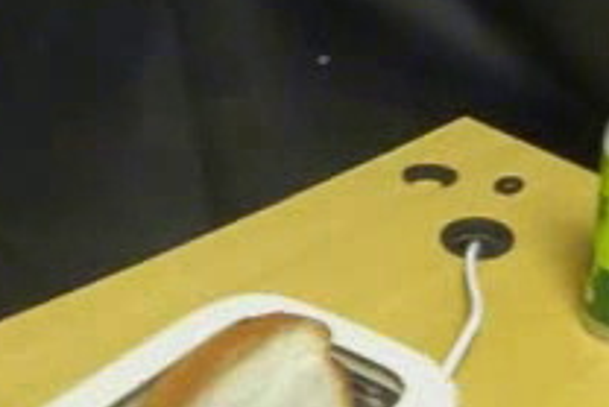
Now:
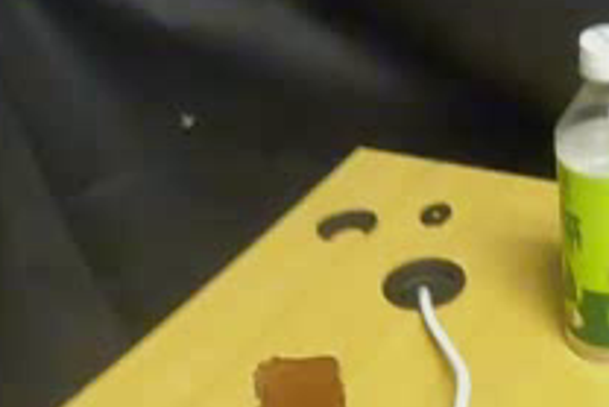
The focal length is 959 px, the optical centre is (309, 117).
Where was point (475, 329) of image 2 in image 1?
[504, 285]
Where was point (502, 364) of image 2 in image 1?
[514, 318]
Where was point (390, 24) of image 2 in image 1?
[519, 14]
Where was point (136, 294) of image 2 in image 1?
[231, 193]
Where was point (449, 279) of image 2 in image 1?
[498, 240]
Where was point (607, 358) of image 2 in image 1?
[605, 336]
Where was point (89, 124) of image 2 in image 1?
[235, 44]
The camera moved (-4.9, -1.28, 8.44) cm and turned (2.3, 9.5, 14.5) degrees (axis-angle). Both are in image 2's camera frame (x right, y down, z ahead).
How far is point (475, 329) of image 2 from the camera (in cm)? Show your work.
Match in image 1: (504, 285)
Lens distortion: too large to triangulate
Estimated depth: about 54.6 cm
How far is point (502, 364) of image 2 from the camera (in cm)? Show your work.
Match in image 1: (514, 318)
Lens distortion: too large to triangulate
Estimated depth: about 51.1 cm
